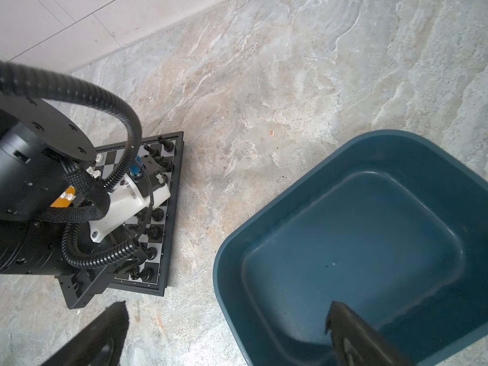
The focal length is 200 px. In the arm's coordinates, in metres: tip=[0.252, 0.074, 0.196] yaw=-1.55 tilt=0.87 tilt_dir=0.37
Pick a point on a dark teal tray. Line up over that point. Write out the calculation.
Dark teal tray: at (390, 234)
Spot straight below the gripper: (280, 288)
Offset right in the image ≈ 0.125 m
Offset up in the image ≈ 0.054 m
Image right, in the arm's axes = (cos(yaw), sin(yaw)) = (cos(-1.55), sin(-1.55)) = (0.021, -1.000)
Image up, in the arm's axes = (-sin(yaw), cos(yaw)) = (1.000, 0.021)
Move = offset right × image right + offset up × image up = 0.125 × (0.021, -1.000) + 0.054 × (1.000, 0.021) = (0.057, -0.124) m
Goal = tip + move = (0.252, 0.074) + (0.057, -0.124) = (0.309, -0.050) m
Distance to move = √(0.057² + (-0.124)²) = 0.136 m
Already lined up (within 0.02 m)? 0.136 ≥ 0.02, so no
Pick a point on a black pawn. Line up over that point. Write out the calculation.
Black pawn: at (168, 145)
Spot straight below the gripper: (280, 288)
Offset right in the image ≈ -0.162 m
Offset up in the image ≈ 0.210 m
Image right, in the arm's axes = (cos(yaw), sin(yaw)) = (cos(-1.55), sin(-1.55)) = (0.021, -1.000)
Image up, in the arm's axes = (-sin(yaw), cos(yaw)) = (1.000, 0.021)
Move = offset right × image right + offset up × image up = -0.162 × (0.021, -1.000) + 0.210 × (1.000, 0.021) = (0.207, 0.166) m
Goal = tip + move = (0.252, 0.074) + (0.207, 0.166) = (0.459, 0.240) m
Distance to move = √(0.207² + 0.166²) = 0.265 m
Already lined up (within 0.02 m)? 0.265 ≥ 0.02, so no
